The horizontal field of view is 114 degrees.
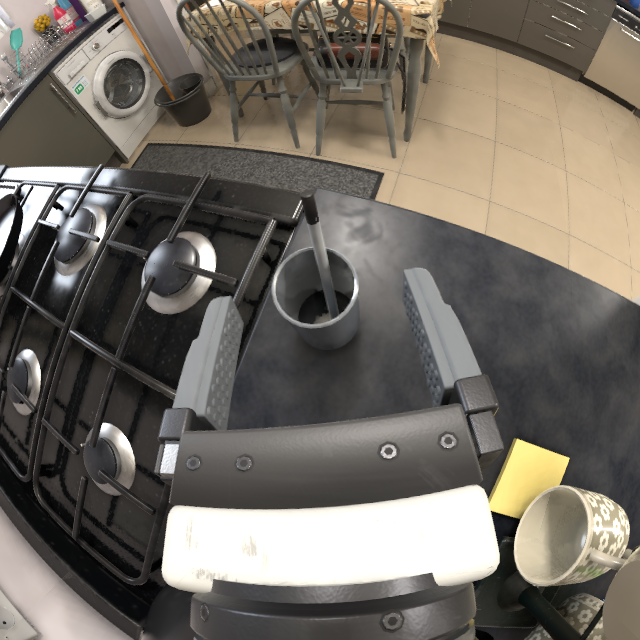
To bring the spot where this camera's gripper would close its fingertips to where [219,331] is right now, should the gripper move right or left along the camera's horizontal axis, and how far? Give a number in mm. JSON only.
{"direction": "left", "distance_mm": 36}

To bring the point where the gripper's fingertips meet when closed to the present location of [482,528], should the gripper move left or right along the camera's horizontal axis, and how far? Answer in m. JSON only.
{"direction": "right", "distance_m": 0.031}

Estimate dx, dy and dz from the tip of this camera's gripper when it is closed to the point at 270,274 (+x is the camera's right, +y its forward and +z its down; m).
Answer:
(-0.054, 0.222, -0.041)

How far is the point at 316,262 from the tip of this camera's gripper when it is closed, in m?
0.122

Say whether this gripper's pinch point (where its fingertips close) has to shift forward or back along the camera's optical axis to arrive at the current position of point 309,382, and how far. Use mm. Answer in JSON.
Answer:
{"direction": "forward", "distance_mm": 162}

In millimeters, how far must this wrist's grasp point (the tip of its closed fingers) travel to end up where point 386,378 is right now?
177

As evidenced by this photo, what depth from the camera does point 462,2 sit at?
133.1 cm

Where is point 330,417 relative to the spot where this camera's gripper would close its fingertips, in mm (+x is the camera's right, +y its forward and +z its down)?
(10, 151, 97)

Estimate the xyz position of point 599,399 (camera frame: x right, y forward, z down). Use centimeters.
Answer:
(29.9, 24.5, 8.5)

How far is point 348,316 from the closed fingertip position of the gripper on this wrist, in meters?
0.093

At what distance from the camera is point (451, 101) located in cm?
148.8

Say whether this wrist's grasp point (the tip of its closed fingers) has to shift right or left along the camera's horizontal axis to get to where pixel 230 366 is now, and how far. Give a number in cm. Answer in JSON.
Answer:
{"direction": "left", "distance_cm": 3.2}

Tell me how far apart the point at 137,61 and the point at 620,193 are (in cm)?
303.8

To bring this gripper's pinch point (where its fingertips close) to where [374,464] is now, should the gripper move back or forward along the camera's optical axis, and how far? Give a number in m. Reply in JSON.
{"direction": "back", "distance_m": 0.069}

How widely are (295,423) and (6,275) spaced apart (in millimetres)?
648

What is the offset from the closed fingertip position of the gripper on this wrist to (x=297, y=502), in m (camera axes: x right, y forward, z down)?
(-0.004, -0.073, 0.046)

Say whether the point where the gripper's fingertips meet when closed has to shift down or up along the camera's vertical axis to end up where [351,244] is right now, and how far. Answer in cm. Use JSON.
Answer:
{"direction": "up", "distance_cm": 6.8}

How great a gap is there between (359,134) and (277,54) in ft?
1.961

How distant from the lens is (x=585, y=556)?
0.125 m

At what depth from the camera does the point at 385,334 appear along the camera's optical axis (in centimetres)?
29.4
